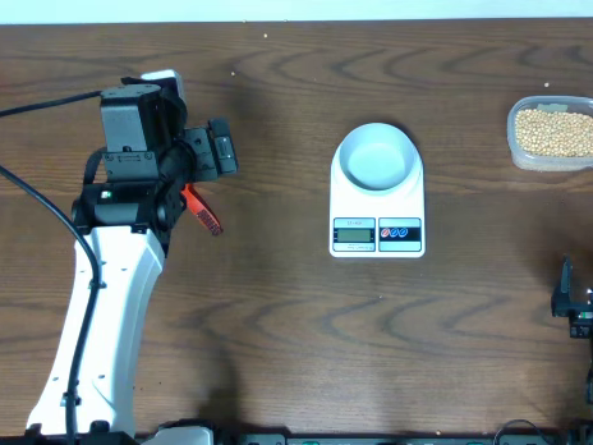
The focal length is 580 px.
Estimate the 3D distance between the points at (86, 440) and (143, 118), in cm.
29.5
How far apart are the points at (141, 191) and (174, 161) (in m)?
0.106
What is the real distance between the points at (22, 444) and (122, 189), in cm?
22.7
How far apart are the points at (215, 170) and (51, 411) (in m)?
0.349
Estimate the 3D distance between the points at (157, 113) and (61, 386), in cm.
27.3
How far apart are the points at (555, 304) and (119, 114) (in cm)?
53.6
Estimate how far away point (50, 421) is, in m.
0.411
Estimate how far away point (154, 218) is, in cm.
52.3
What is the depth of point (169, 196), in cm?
55.1
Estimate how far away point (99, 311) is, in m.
0.460
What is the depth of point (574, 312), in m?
0.701
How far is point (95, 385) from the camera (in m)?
0.427
